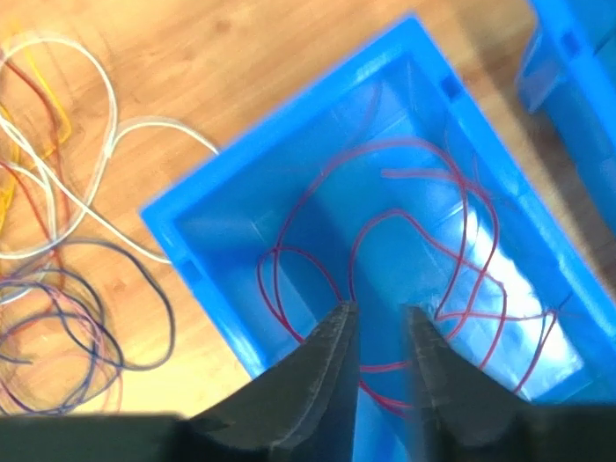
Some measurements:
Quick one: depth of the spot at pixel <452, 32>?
34.8 cm
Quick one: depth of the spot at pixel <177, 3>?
38.4 cm
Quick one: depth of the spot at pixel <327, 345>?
11.1 cm
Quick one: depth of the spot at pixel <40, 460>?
3.5 cm
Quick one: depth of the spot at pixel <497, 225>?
33.6 cm
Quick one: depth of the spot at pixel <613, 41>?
32.2 cm
